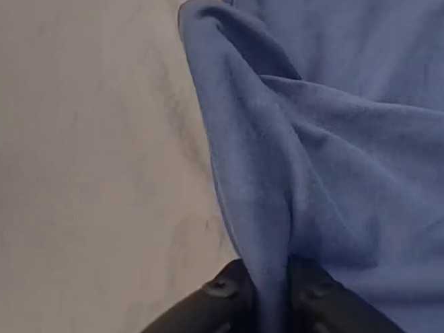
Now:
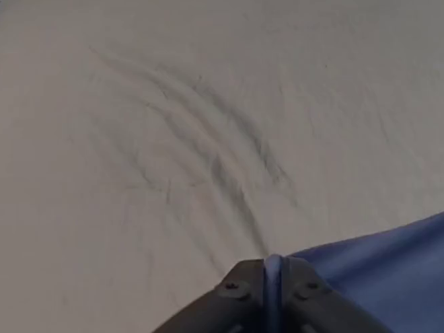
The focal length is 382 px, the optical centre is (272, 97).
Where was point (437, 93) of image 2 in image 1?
out of view
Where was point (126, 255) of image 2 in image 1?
out of view
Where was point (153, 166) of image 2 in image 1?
out of view
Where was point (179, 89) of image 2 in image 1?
out of view
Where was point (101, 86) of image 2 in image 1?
out of view
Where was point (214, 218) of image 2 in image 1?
out of view
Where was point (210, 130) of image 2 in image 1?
out of view
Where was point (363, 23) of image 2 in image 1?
out of view
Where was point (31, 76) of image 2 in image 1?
out of view
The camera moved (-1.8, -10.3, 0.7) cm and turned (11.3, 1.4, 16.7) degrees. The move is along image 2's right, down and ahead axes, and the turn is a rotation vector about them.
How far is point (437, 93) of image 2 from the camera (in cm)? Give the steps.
Same point in image 1: out of view, so can't triangulate
Estimated depth ≈ 31.5 cm
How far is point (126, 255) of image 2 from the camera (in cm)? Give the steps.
Same point in image 1: out of view, so can't triangulate
Estimated depth ≈ 25.7 cm
